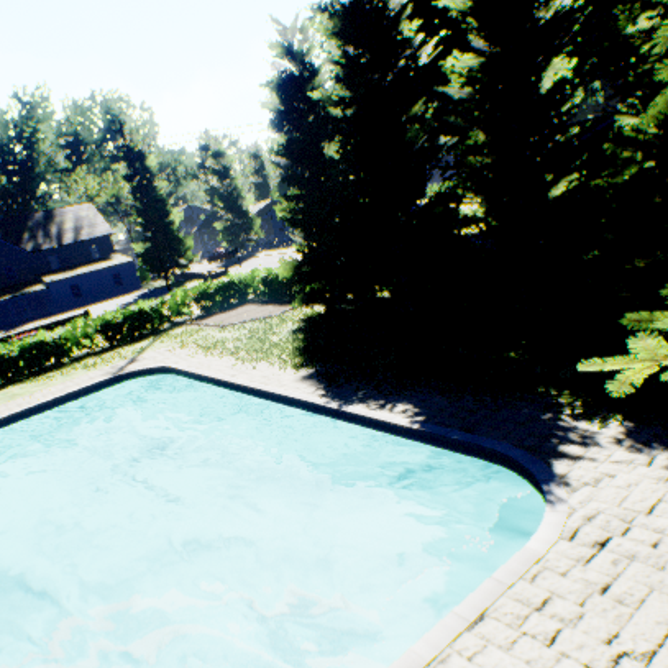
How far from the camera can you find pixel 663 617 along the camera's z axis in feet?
20.2

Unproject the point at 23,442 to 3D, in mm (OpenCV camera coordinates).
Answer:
(-13020, 4515, 20254)

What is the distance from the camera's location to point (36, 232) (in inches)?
2403

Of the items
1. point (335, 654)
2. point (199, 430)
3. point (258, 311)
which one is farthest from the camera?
point (258, 311)

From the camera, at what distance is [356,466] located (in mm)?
14326

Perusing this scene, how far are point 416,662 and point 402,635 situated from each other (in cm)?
319

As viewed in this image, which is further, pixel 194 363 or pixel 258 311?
pixel 258 311

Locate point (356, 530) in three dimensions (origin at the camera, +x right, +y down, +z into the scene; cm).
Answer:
(53, 477, 1223)

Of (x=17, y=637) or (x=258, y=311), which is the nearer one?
(x=17, y=637)

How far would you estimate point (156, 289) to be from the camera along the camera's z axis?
57560 mm

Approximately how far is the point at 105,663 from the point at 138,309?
2469 cm

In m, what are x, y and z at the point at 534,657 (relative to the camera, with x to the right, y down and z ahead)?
(2.27, 3.70, 5.83)

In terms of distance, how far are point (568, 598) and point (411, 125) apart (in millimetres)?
17476

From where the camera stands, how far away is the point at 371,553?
11237mm

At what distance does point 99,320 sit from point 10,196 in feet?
150

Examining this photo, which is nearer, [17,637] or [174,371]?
[17,637]

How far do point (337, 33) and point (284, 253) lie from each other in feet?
149

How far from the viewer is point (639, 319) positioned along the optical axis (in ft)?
21.5

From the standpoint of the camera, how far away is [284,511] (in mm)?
13824

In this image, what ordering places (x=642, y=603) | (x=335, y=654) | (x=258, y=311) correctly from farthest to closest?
(x=258, y=311) > (x=335, y=654) > (x=642, y=603)

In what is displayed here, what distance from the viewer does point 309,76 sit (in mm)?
23335

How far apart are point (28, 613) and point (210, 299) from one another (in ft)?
80.5

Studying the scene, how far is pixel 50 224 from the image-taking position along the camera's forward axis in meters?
62.7
